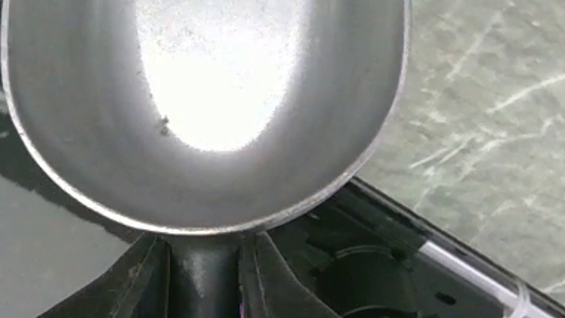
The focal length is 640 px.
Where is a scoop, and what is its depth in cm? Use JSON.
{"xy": [207, 2], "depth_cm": 15.8}
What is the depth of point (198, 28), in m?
0.158
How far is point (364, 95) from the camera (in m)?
0.137
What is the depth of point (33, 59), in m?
0.135
